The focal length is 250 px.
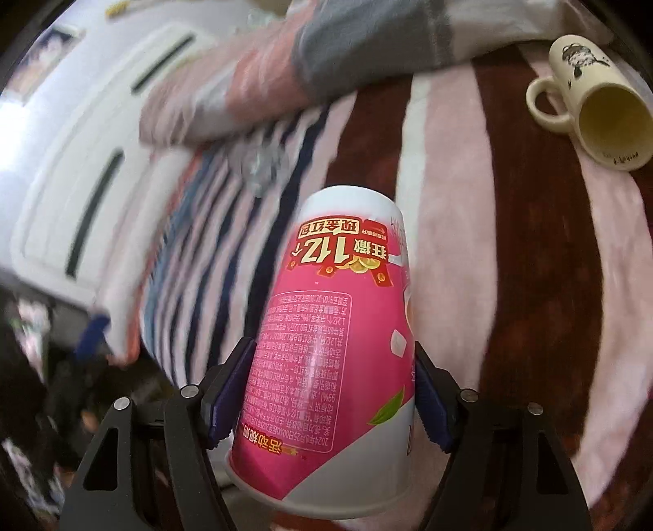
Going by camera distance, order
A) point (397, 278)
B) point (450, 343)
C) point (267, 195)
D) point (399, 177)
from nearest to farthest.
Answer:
point (397, 278)
point (450, 343)
point (399, 177)
point (267, 195)

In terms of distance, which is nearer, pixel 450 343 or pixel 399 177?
pixel 450 343

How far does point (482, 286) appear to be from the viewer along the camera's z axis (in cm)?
12.5

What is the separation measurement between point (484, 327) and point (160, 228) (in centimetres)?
66.3

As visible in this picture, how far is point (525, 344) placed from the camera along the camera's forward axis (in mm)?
99

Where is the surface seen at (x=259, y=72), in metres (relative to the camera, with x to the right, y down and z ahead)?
(-0.098, -0.308, 0.273)

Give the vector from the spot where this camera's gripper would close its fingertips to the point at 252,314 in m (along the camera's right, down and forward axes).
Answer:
(-0.074, -0.001, 0.112)

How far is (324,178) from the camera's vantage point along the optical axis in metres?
0.235

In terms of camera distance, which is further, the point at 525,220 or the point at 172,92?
the point at 172,92

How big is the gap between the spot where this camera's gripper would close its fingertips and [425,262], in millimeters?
82

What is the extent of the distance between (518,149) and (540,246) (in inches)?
3.11

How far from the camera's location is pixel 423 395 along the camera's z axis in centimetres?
8.5

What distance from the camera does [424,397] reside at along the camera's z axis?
3.33 inches

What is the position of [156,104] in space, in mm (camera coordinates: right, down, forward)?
(-529, -544, 508)

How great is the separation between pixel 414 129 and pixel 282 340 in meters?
0.210

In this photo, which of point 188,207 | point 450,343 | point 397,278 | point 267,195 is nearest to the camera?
point 397,278

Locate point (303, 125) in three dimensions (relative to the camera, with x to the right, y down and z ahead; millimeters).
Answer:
(-31, -216, 308)

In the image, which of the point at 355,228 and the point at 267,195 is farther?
the point at 267,195

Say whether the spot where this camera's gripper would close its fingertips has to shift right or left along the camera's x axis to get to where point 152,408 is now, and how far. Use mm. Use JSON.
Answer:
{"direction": "left", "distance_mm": 67}

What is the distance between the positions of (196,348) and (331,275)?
28.5cm

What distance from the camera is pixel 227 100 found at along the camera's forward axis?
1.070ft

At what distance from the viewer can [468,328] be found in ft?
0.406

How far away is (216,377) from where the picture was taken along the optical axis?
0.083 m

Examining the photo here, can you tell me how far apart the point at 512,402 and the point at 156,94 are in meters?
0.999

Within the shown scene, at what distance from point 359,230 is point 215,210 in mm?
353

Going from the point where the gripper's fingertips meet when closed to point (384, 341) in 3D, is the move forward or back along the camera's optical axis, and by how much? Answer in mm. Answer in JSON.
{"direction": "back", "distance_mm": 43}

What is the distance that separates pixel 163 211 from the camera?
52.9cm
